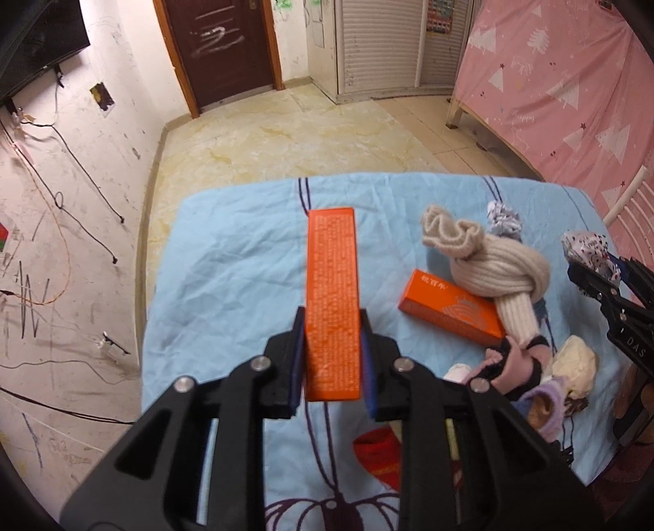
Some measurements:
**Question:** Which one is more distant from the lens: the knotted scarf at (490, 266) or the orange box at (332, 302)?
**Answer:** the knotted scarf

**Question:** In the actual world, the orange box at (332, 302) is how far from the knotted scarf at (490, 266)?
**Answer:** 10.4 cm

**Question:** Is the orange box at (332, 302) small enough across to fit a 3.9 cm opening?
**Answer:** yes

